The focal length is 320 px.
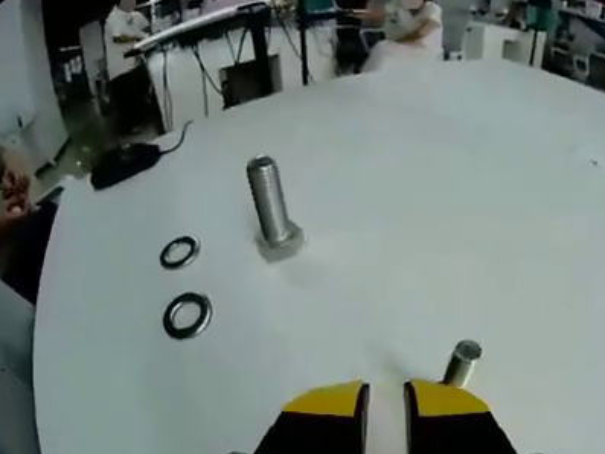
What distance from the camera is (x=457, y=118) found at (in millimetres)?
379

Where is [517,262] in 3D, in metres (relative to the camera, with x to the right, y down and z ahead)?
(0.140, 0.023, 0.177)

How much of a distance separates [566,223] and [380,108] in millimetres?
301

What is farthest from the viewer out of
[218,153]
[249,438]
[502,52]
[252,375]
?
[502,52]

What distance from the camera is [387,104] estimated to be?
43.9cm

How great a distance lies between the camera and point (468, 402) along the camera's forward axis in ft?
0.255

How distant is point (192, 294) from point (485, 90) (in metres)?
0.568

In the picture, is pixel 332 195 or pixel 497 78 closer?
pixel 332 195

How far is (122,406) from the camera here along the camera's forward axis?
0.148 meters

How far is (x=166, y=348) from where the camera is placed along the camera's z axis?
0.176 metres

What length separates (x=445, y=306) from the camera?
0.543 feet

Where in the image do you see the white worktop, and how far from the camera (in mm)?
[598,226], 185 mm

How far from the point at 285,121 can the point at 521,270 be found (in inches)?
14.01

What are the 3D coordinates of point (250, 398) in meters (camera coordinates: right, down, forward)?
(-0.030, 0.085, 0.145)

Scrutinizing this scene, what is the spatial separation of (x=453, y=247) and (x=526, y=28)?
3.936 meters

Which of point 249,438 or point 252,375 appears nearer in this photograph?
point 249,438

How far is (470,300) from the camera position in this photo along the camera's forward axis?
16.5 centimetres

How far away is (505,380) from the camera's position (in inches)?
4.83
